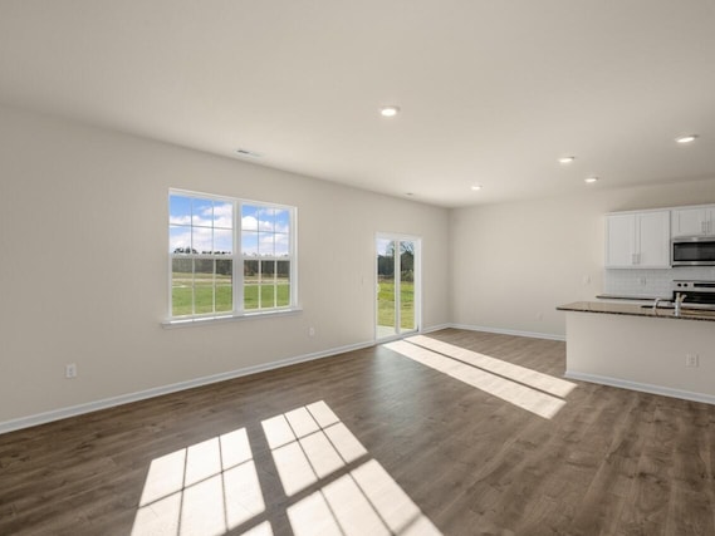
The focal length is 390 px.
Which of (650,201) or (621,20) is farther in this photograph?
(650,201)

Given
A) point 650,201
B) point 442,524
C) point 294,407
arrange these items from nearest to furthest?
point 442,524 → point 294,407 → point 650,201

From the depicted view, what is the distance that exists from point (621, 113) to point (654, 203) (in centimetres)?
390

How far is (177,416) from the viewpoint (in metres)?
3.64

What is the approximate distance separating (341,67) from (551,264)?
6329 millimetres

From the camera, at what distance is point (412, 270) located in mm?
8123

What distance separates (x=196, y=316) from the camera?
4.61 meters

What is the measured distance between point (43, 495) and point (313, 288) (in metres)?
3.85

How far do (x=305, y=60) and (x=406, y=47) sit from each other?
67 centimetres

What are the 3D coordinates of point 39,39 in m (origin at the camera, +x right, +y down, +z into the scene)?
(-1.92, -1.38, 2.34)

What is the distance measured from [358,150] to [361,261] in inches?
99.2

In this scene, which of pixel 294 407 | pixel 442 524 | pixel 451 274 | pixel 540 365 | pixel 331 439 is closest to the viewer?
pixel 442 524

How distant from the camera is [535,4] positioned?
79.9 inches

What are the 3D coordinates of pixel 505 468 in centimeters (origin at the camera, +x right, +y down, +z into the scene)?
(103, 139, 272)

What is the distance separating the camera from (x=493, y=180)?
607 centimetres

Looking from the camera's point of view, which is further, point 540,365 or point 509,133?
point 540,365

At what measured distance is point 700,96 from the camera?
123 inches

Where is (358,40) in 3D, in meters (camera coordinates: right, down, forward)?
(0.01, -1.37, 2.36)

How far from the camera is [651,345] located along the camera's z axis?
447 cm

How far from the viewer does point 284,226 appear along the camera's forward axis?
5621mm

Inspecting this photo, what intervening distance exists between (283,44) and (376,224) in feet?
15.5

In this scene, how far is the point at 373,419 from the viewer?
359cm

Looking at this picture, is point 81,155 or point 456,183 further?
point 456,183
